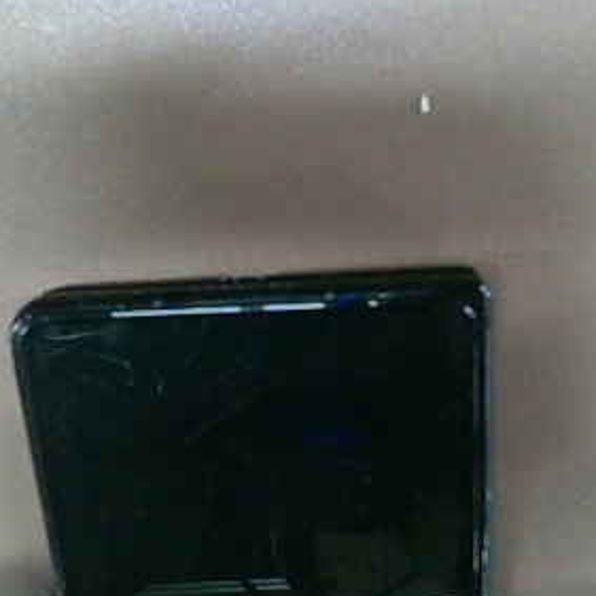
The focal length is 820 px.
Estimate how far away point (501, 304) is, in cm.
13.2
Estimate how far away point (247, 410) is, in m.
0.124
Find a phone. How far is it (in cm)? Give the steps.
Location: (259, 450)
Opposite edges: (55, 568), (485, 553)
Size in the image = sqrt((485 - 55)^2 + (568 - 553)^2) = 430 px
True size ≈ 6.9 cm
Distance from the camera = focal length * true size / size in the image = 820 * 6.9 / 430 = 13.2 cm
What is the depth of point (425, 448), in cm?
12.6
